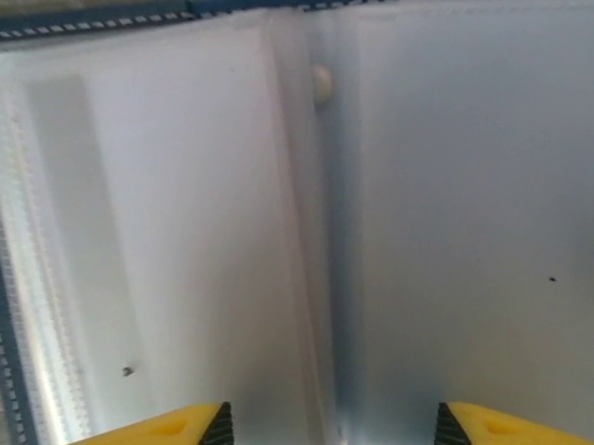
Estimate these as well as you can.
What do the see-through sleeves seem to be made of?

Clear plastic

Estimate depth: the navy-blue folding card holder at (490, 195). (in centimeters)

About 9.0 cm.

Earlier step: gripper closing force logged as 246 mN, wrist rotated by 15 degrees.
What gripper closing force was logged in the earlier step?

246 mN

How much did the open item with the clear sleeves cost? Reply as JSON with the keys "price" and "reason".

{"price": null, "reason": "The photo doesn't show what it cost."}

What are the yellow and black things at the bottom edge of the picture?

The gripper's fingertips

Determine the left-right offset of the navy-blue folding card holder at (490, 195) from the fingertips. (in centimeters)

2.9 cm to the right or so.

